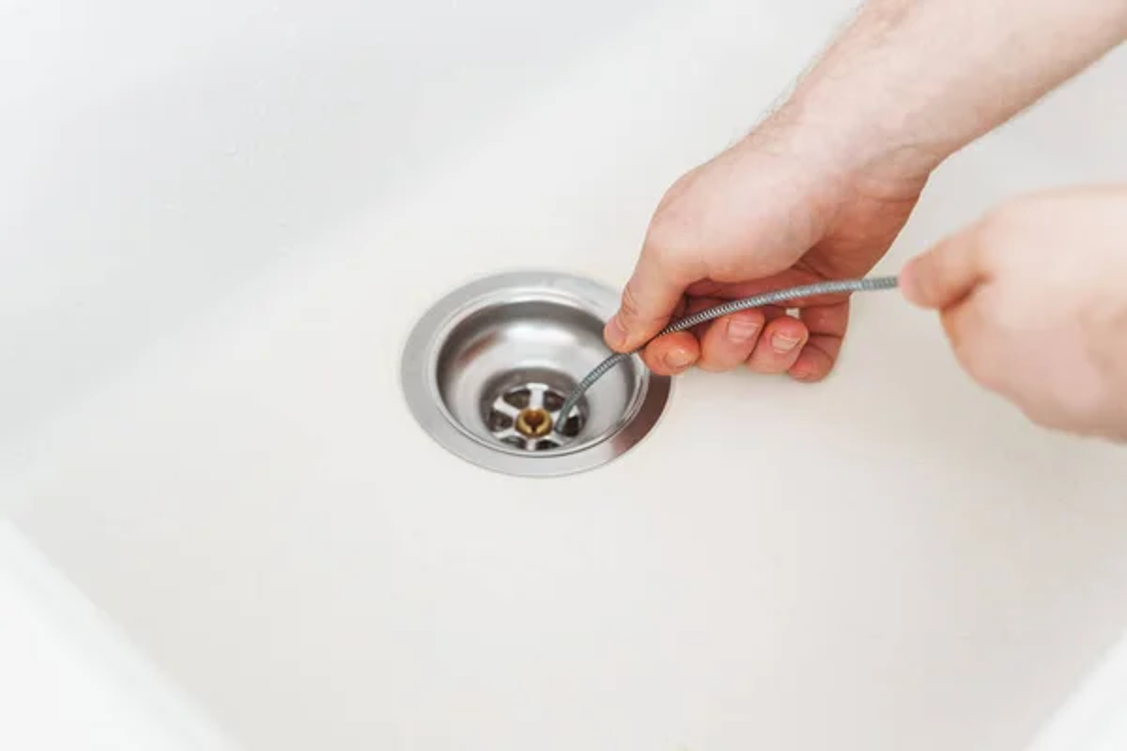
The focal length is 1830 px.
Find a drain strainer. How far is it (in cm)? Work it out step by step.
Position in the image: (526, 376)
Edges: (408, 344), (660, 413)
Apparent size = sqrt((660 - 408)^2 + (413 - 344)^2) = 261 px
Actual size ≈ 11.2 cm
Distance = focal length * actual size / apparent size = 1830 * 11.2 / 261 = 78.5 cm
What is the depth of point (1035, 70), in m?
0.677
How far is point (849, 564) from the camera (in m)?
0.698
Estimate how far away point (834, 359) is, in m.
0.770
